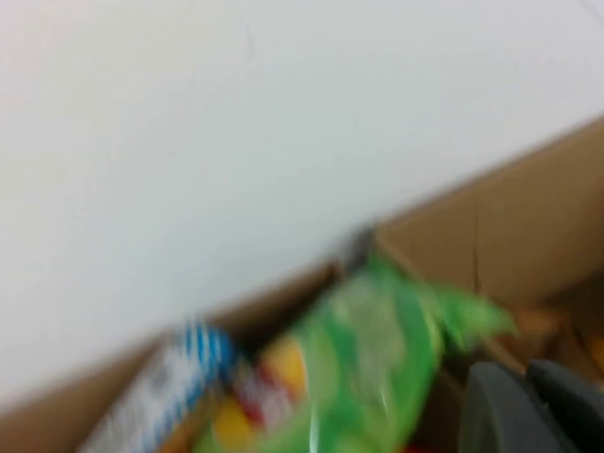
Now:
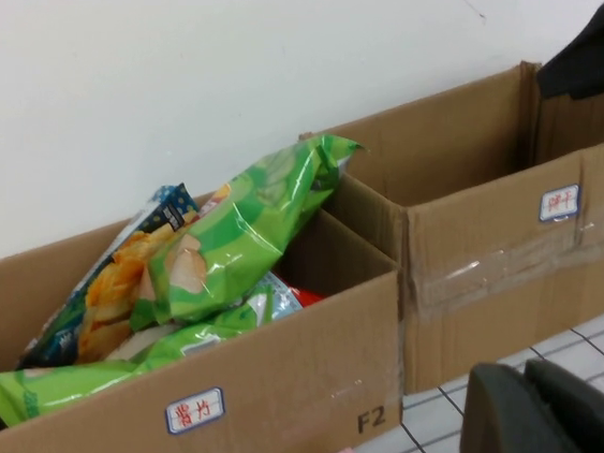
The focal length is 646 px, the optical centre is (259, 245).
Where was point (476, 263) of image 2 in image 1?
out of view
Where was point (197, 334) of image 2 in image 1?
out of view
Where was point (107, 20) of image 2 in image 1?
[107, 113]
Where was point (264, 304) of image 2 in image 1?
out of view
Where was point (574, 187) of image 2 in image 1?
out of view
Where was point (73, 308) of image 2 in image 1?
out of view
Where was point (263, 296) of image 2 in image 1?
out of view
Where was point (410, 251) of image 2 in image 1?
out of view
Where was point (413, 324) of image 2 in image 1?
out of view
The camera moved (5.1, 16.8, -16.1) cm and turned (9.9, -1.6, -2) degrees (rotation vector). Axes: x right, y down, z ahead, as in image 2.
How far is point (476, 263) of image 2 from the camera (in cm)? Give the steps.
Same point in image 1: out of view, so can't triangulate
Estimated depth ≈ 49.2 cm
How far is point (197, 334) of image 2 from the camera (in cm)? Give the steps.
Same point in image 1: out of view, so can't triangulate
Estimated depth ≈ 45.0 cm
